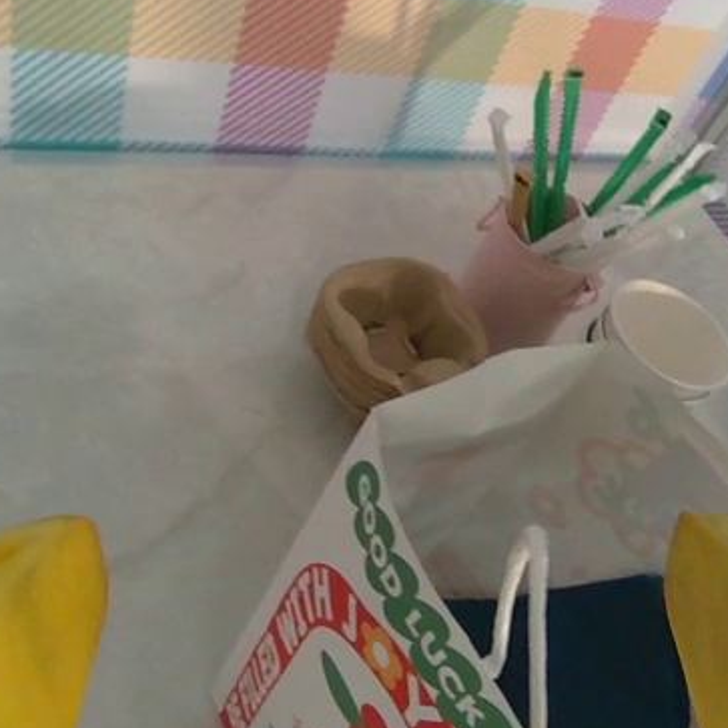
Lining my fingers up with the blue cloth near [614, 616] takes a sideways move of 4 inches to the right.
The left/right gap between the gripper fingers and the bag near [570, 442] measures 3 inches to the right.
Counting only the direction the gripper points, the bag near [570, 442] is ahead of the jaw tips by 8 inches.
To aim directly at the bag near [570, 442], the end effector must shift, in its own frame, down.
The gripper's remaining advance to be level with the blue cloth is 6 inches.
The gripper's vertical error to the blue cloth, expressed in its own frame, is 8 inches down.
